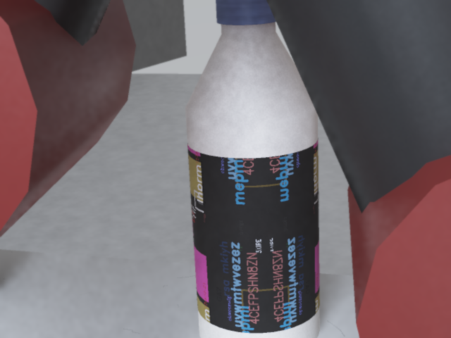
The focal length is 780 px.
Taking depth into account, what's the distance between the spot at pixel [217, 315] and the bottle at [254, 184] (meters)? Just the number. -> 0.074
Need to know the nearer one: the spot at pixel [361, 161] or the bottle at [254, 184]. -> spot at pixel [361, 161]
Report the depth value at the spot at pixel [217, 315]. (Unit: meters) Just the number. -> 0.392
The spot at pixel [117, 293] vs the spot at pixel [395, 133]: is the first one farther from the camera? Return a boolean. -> True
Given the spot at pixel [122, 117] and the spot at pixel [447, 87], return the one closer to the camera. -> spot at pixel [447, 87]
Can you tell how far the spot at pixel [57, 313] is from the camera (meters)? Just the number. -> 0.448
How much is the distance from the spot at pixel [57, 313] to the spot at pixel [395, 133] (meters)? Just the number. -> 0.290
